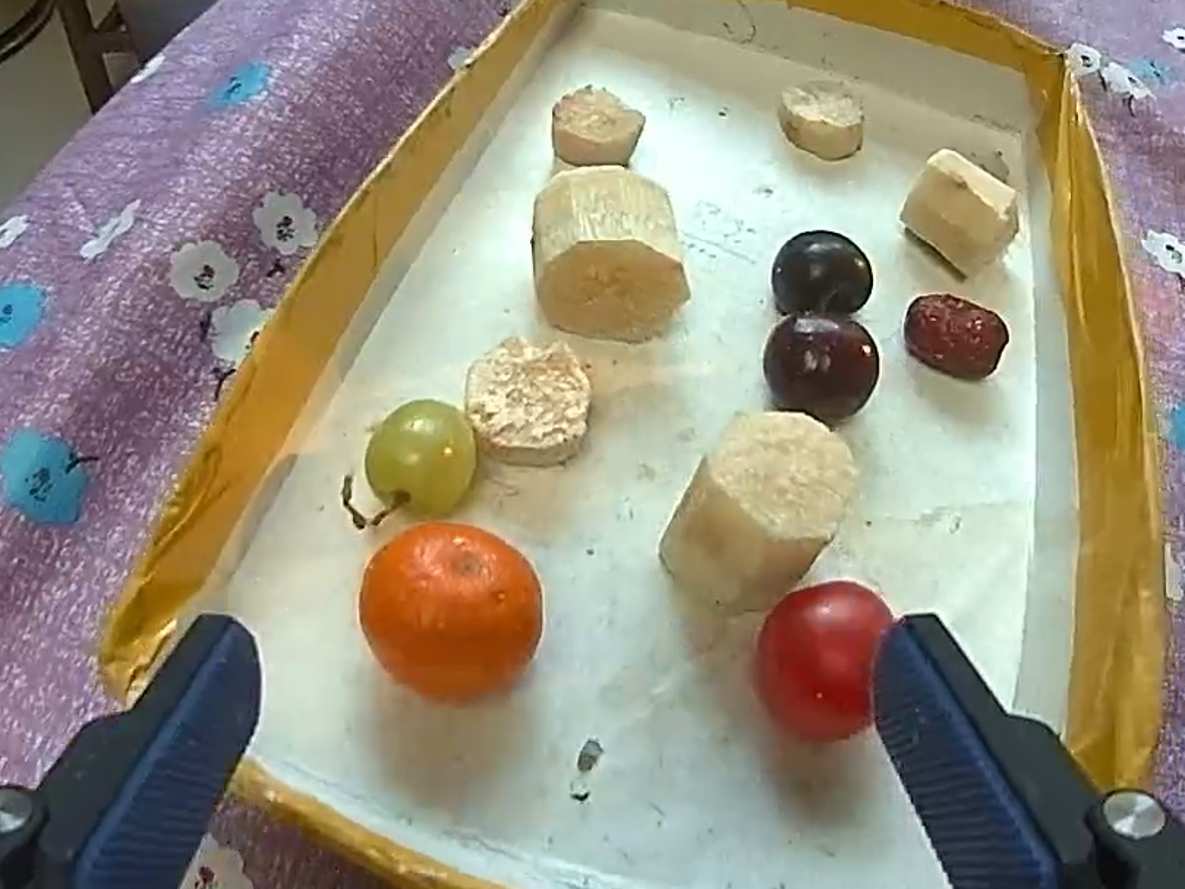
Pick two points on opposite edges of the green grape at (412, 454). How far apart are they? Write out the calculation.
True span ≈ 2.5 cm
Opposite edges: (365, 448), (477, 464)
Span in the image = sqrt((477 - 365)^2 + (464 - 448)^2) = 113 px
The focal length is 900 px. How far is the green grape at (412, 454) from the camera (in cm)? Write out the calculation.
Distance = focal length * true span / span in the image = 900 * 2.5 / 113 = 19.9 cm
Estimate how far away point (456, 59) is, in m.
0.291
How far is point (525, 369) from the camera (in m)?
0.210
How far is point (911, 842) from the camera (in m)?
0.162
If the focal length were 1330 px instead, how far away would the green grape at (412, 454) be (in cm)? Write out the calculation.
Distance = focal length * true span / span in the image = 1330 * 2.5 / 113 = 29.4 cm
